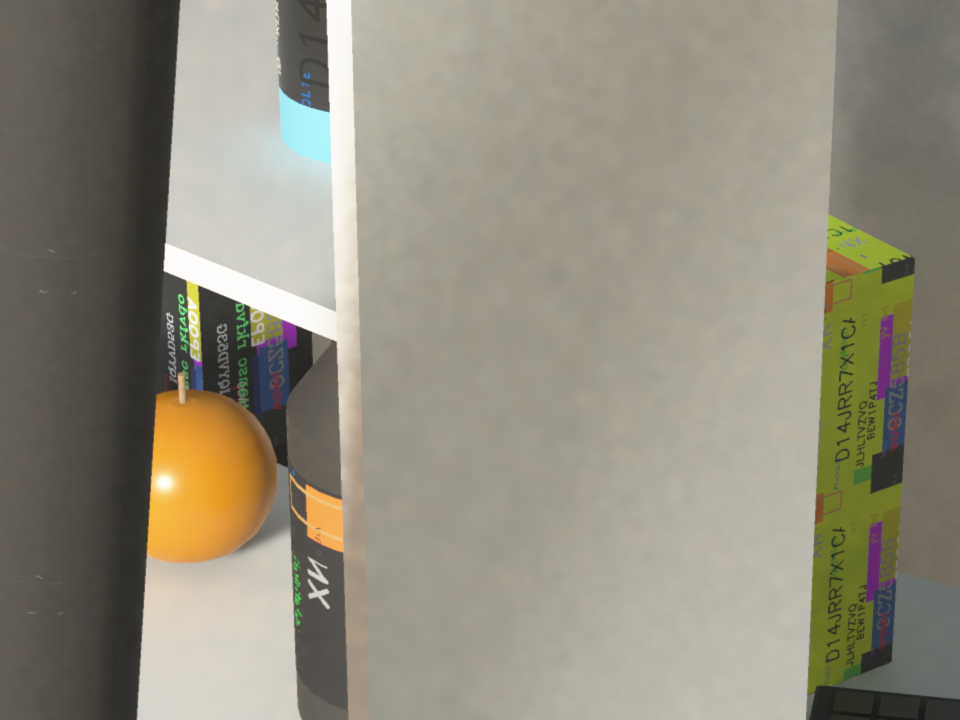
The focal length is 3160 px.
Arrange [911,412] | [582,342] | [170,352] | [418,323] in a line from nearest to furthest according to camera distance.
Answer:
1. [418,323]
2. [582,342]
3. [170,352]
4. [911,412]

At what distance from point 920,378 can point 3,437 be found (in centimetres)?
115.5

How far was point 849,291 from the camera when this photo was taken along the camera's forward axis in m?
1.283

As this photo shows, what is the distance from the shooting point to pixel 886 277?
1.292 meters

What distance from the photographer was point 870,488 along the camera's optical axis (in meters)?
1.333

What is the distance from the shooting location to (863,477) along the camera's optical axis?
1328 millimetres

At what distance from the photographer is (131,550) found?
639 mm

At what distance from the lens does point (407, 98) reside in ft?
2.473

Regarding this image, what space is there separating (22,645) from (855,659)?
0.778m

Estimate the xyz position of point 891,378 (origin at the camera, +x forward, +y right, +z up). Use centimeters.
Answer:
(131.6, 17.1, -0.8)

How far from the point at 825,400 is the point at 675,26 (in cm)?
49.4

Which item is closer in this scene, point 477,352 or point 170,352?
point 477,352

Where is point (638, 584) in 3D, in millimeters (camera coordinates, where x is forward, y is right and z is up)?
(888, 45, -63)

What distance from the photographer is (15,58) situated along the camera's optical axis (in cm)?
56.7

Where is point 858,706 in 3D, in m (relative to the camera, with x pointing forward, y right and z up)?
(1.320, 0.158, -0.145)

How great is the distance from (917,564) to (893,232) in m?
0.199

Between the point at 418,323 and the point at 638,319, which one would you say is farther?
the point at 638,319

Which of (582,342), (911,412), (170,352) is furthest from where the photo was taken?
(911,412)

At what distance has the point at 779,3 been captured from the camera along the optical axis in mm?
855

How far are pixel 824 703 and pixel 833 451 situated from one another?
10.8 centimetres

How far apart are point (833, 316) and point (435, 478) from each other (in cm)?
50.4

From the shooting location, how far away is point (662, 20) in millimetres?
819

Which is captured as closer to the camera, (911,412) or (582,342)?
(582,342)
